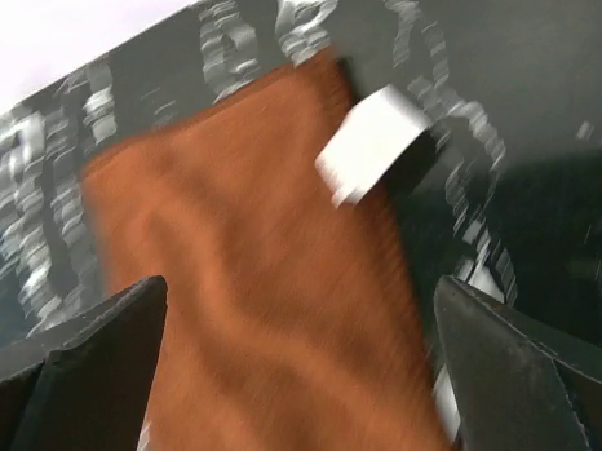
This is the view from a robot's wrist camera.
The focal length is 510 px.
Input: The brown towel @ (262, 336) closer than 11 centimetres to the fingertips?
Output: yep
